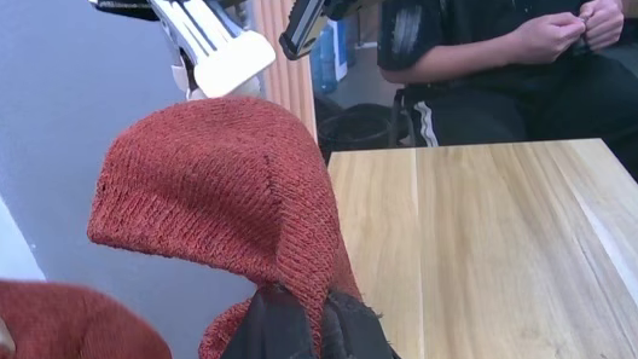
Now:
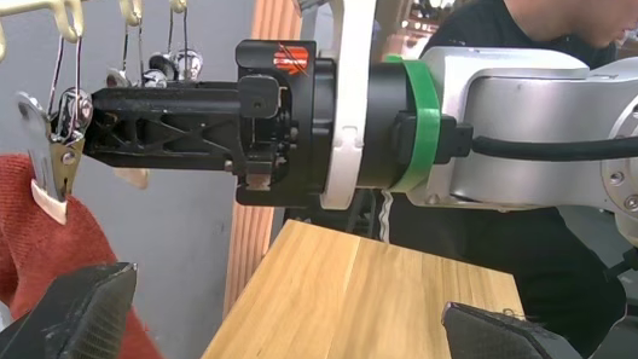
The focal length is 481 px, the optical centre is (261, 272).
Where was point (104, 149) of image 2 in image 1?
moved
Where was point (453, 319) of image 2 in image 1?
on the gripper
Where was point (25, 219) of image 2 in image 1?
moved
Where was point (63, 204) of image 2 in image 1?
moved
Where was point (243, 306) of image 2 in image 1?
hidden
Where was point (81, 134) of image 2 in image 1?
moved
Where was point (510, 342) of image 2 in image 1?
on the gripper
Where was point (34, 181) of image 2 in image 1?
moved
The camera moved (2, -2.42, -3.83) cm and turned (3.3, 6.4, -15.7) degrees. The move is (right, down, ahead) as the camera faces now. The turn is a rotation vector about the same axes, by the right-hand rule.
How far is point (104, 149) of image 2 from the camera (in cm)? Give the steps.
Match in image 1: it moved, so can't triangulate
Depth by eye ≈ 17.4 cm
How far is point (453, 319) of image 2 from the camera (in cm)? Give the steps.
Match in image 1: it moves with the camera, so can't triangulate
Depth by eye ≈ 10.6 cm
